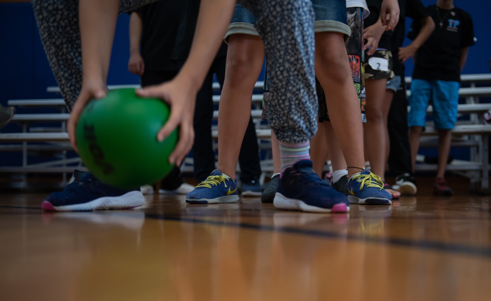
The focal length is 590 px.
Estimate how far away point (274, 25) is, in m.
1.186
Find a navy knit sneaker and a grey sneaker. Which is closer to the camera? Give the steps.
Navy knit sneaker: pixel (91, 196), depth ≈ 136.7 cm
Grey sneaker: pixel (270, 190), depth ≈ 168.2 cm
Depths: 136.7 < 168.2
Closer: navy knit sneaker
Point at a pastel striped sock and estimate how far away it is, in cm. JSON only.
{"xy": [293, 153], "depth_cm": 134.4}
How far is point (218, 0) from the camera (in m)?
1.035
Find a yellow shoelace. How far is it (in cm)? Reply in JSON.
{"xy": [213, 181], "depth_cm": 163.6}
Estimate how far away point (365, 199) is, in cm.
156.3
